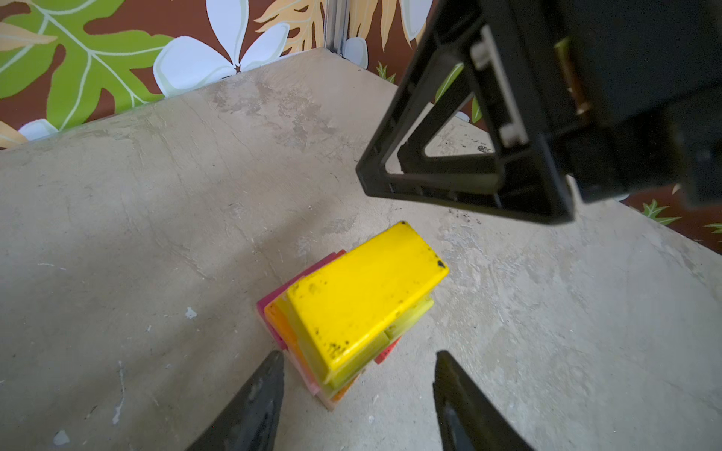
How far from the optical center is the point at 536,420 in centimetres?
17.0

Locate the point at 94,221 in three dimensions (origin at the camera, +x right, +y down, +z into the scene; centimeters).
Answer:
(-20.5, -0.1, 19.5)

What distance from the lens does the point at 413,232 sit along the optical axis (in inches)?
4.33

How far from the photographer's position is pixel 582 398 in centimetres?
18.3

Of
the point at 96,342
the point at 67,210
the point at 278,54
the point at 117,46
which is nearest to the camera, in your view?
the point at 96,342

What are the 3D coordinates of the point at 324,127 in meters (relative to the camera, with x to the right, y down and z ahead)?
(-0.045, -0.113, 0.322)

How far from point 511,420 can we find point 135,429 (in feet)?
0.728

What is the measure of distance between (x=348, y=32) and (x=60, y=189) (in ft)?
1.670

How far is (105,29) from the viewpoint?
0.842ft

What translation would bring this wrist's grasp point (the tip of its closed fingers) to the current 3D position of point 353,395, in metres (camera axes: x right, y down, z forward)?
(-0.003, 0.051, 0.065)

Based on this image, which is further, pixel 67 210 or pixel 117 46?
pixel 117 46

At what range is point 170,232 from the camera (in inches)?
7.92

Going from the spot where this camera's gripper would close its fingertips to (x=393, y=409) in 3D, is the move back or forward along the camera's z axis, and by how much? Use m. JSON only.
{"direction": "forward", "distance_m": 0.064}

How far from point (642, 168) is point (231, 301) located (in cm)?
20.8

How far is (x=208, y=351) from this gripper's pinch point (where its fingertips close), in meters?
0.117

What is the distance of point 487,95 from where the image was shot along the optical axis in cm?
6.9

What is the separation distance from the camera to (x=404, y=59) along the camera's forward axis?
0.482 meters

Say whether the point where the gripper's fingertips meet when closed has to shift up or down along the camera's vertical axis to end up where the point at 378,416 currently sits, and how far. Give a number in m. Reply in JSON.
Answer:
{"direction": "down", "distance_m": 0.061}

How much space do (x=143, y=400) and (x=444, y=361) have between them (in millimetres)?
165

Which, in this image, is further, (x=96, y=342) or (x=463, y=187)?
(x=96, y=342)

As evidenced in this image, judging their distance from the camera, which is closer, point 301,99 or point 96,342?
point 96,342

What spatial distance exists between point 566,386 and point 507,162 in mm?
208

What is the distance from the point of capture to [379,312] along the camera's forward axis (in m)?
0.086

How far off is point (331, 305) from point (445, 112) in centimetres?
10.4

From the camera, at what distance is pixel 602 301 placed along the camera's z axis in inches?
9.42

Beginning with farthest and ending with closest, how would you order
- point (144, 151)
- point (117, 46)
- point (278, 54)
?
point (278, 54), point (117, 46), point (144, 151)

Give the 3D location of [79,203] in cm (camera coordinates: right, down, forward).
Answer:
(-22.4, -1.4, 20.2)
